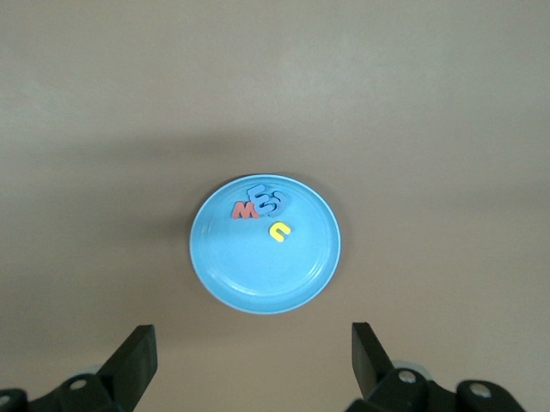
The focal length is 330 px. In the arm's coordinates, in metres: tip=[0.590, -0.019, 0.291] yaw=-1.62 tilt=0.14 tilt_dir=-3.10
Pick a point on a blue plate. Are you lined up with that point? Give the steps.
Blue plate: pixel (266, 262)
Spot straight below the gripper: (263, 196)
Error right in the image ≈ 0.003 m
Error up in the image ≈ -0.095 m
Image right, in the arm's axes = (cos(yaw), sin(yaw)) = (cos(-1.62), sin(-1.62)) = (-0.049, -0.999)
Image up, in the arm's axes = (-sin(yaw), cos(yaw)) = (0.999, -0.049)
Move = error right × image right + error up × image up = 0.003 × (-0.049, -0.999) + (-0.095) × (0.999, -0.049) = (-0.095, 0.002) m
New position = tip + move = (0.590, -0.019) + (-0.095, 0.002) = (0.495, -0.017) m
Distance to move = √((-0.095)² + 0.002²) = 0.095 m
Lined up (within 0.02 m)? 0.095 ≥ 0.02, so no
